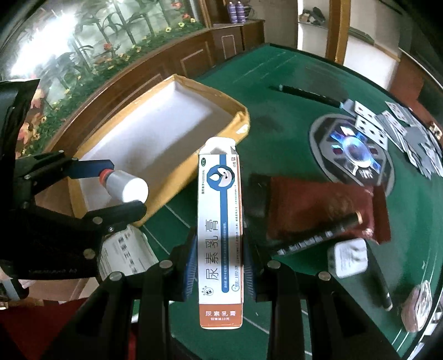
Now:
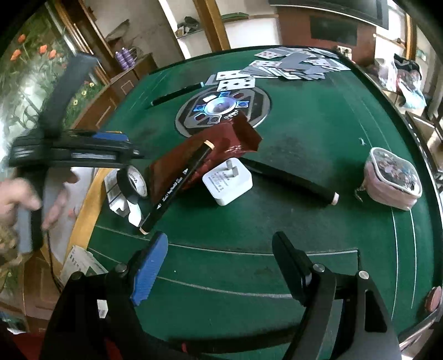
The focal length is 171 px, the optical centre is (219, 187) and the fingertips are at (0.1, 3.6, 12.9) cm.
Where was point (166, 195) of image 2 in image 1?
[297, 245]
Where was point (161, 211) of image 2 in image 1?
[278, 254]
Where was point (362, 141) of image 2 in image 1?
[423, 264]
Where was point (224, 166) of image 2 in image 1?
[355, 246]
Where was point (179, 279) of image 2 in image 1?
[257, 322]
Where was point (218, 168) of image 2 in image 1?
[350, 244]
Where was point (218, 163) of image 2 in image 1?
[350, 237]
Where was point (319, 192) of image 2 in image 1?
[385, 297]
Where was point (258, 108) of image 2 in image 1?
[385, 181]
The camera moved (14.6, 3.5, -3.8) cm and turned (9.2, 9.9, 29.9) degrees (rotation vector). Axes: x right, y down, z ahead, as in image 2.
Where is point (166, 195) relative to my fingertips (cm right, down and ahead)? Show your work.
Match in image 1: (297, 245)
Lens distortion: too large to triangulate
Depth by eye ≈ 20.3 cm
Right of the camera ≈ -6.5 cm
Down from the camera ≈ 0.9 cm
Offset = (right, down, depth) - fingertips = (-6.5, 0.9, 20.3) - (0.1, 3.6, 12.9) = (-6.6, -2.7, 7.4) cm
Between the fingers? no
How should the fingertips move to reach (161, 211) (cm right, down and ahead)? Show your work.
Match in image 1: (278, 254)
Lens distortion: too large to triangulate
Depth by eye ≈ 20.5 cm
Right of the camera ≈ -7.4 cm
Down from the camera ≈ 3.0 cm
Offset = (right, down, depth) - fingertips = (-7.4, 3.0, 20.5) - (0.1, 3.6, 12.9) = (-7.5, -0.6, 7.6) cm
Between the fingers? no
